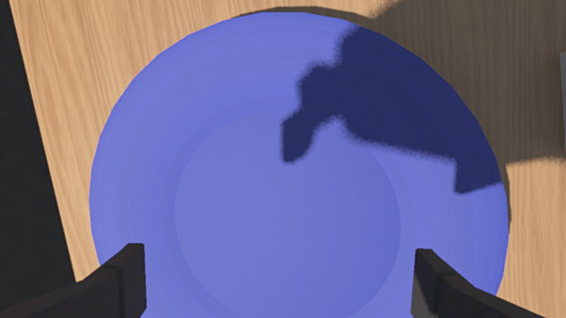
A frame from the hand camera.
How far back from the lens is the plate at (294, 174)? Around 0.235m
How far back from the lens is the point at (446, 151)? Around 0.205m
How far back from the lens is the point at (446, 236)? Around 0.216m
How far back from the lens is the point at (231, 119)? Around 0.236m
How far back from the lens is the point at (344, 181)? Around 0.229m
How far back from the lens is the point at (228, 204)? Around 0.247m
